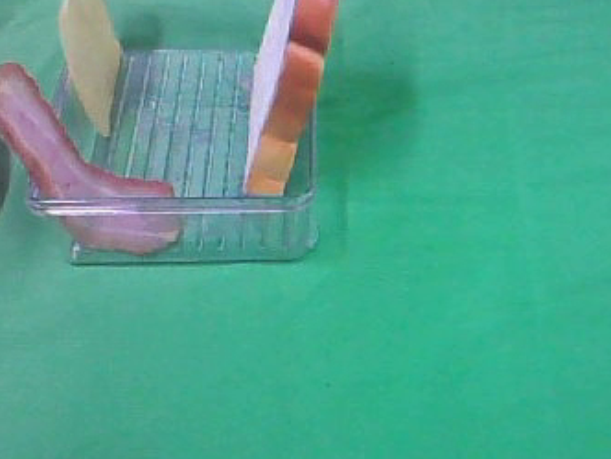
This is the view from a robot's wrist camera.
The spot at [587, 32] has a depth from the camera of fifty-nine centimetres.
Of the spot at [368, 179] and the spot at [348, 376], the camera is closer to the spot at [348, 376].
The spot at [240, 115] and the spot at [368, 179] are nine centimetres apart.
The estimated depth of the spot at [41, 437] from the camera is forty centimetres.
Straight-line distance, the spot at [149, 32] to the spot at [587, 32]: twenty-eight centimetres.
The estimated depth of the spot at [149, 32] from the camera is fifty-nine centimetres.
